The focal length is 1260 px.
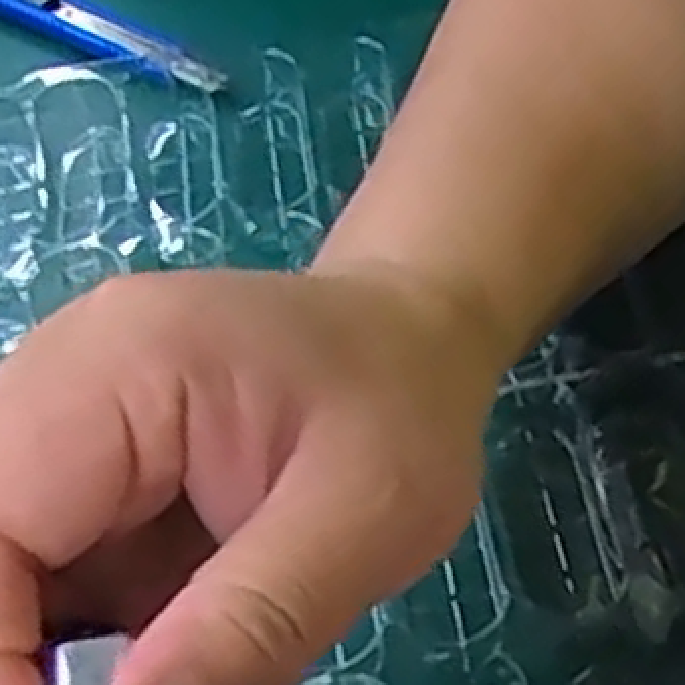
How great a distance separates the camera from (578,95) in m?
0.300

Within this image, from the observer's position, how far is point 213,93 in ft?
1.514

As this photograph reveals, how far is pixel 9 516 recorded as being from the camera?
0.196 m

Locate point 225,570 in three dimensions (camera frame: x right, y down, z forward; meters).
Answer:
(-0.018, 0.035, 0.200)

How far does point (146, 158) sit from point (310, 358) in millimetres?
243

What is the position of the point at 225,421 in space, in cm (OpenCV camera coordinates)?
(-1.9, 1.3, 21.0)

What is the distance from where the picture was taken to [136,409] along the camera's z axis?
0.202m

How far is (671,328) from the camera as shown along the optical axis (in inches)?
14.78

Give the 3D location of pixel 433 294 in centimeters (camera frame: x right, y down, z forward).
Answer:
(1.9, -1.0, 25.9)

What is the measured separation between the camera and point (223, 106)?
0.460m

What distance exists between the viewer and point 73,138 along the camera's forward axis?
45.7 cm

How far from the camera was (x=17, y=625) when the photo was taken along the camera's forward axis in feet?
0.638

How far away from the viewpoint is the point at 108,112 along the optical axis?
453 millimetres
